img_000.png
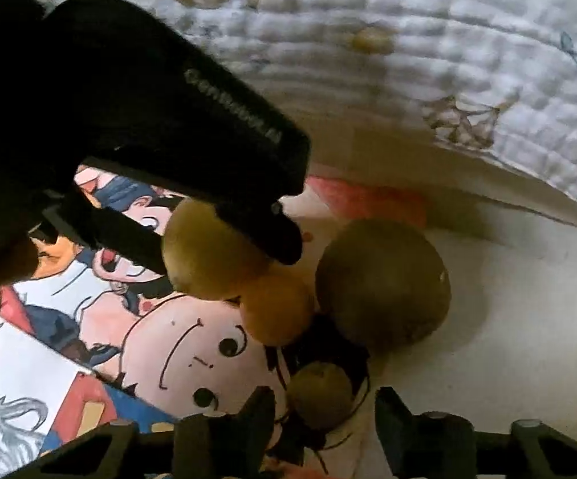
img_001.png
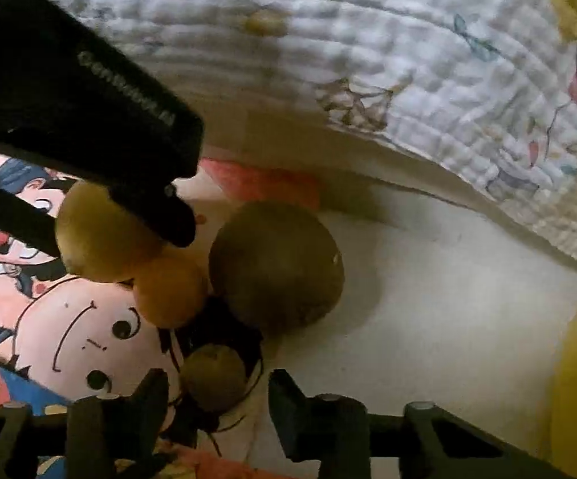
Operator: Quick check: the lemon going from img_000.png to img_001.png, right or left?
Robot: left
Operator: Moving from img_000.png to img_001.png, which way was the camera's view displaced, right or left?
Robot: right
